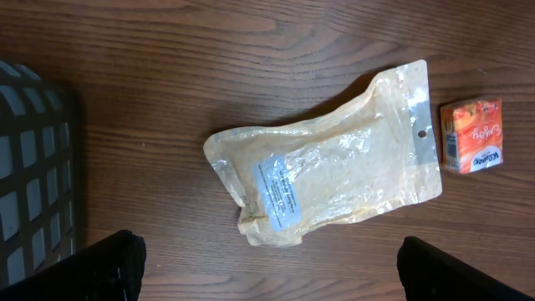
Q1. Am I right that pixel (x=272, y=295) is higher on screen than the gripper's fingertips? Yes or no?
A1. No.

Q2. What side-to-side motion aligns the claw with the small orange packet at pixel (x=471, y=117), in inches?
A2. 8.3 in to the right, roughly.

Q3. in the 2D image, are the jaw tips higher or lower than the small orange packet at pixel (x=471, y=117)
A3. In the 2D image, the jaw tips appear lower than the small orange packet at pixel (x=471, y=117).

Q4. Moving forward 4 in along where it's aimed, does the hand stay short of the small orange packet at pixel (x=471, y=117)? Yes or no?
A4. yes

